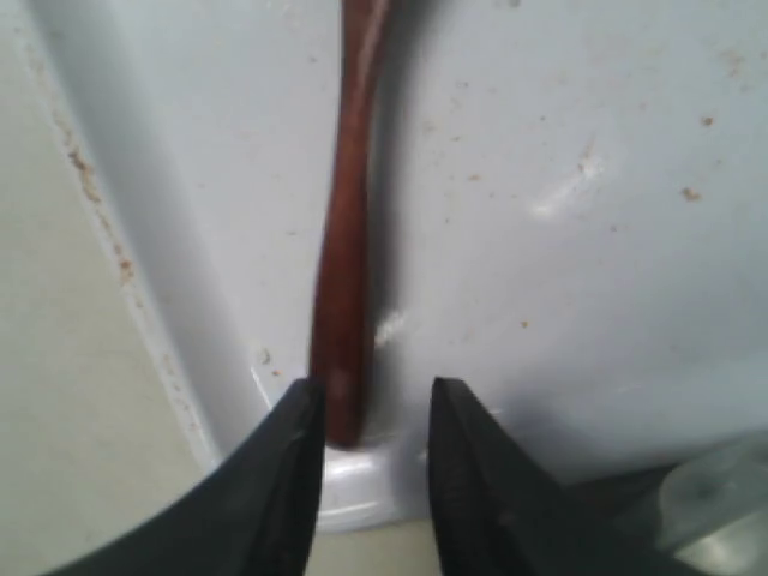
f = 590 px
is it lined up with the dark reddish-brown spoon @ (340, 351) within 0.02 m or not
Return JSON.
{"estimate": true}
